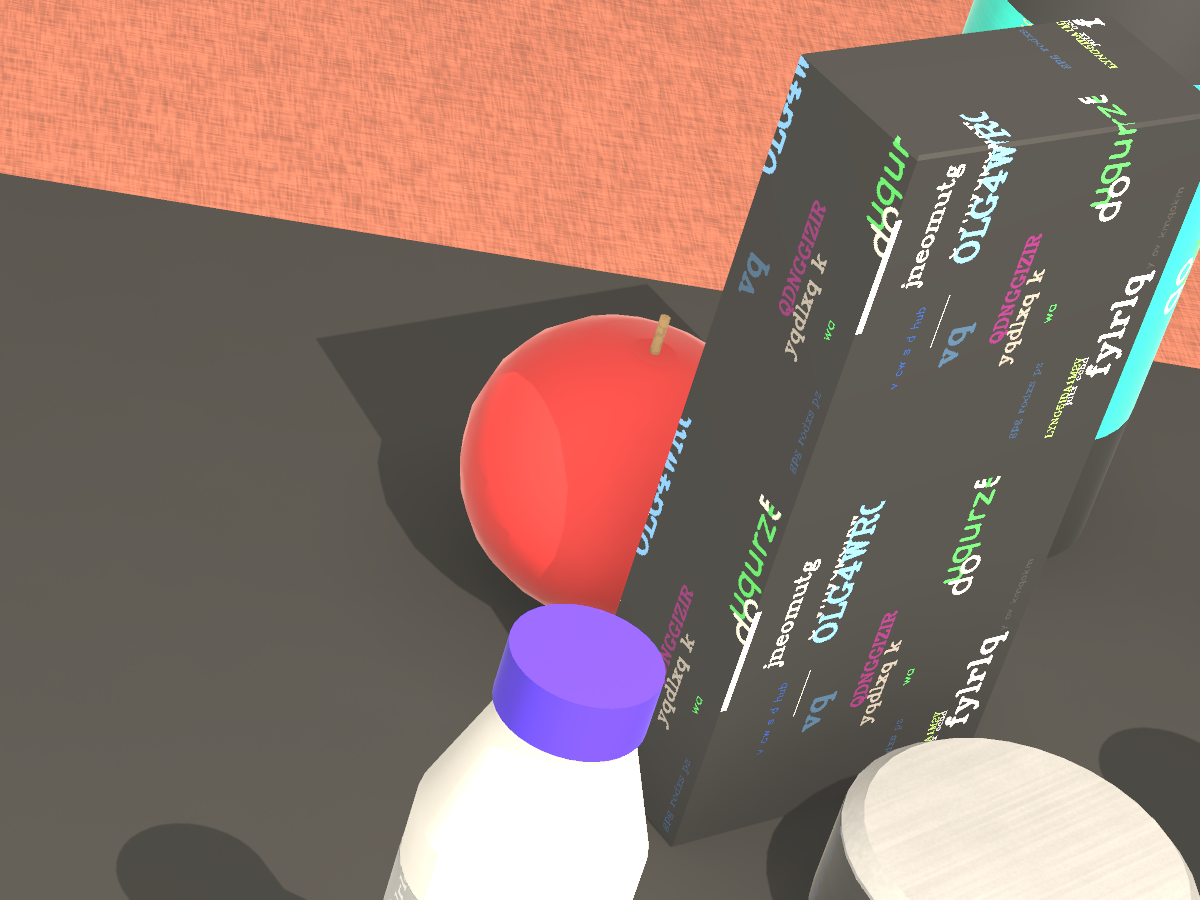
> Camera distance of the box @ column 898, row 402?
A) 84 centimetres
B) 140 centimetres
A)
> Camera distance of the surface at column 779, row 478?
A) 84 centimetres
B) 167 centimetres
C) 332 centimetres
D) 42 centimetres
A)
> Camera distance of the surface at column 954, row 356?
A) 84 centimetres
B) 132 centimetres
A)
